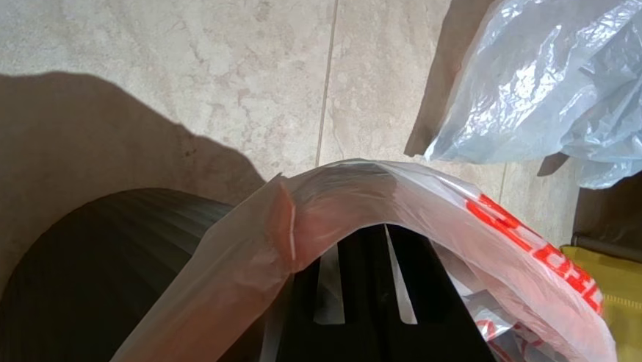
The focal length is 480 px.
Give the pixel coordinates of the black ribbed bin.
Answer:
[84,284]

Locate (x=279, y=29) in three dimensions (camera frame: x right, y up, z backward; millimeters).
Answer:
(-34, 125, -398)

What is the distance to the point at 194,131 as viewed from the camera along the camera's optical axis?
36.7 cm

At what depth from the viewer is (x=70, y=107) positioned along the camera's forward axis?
1.028 feet

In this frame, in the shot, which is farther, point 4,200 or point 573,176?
point 573,176

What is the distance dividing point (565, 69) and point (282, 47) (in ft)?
0.962

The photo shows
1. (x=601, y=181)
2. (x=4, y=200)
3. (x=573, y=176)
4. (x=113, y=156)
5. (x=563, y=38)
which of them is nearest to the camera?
(x=4, y=200)

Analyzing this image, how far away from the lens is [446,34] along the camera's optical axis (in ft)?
1.703

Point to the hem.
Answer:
(355,196)

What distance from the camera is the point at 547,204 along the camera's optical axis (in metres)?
0.697

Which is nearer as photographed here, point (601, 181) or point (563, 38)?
point (563, 38)

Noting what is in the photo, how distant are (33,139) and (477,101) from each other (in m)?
0.391

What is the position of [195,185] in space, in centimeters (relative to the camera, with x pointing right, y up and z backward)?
(-9.9, -0.4, -37.3)

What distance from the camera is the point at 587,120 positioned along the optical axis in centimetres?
56.2

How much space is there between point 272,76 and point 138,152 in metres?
0.127

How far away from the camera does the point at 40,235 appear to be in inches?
12.31

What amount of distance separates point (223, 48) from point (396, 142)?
20.8cm

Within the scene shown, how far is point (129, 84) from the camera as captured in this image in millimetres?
334

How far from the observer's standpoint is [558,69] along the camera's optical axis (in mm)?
488
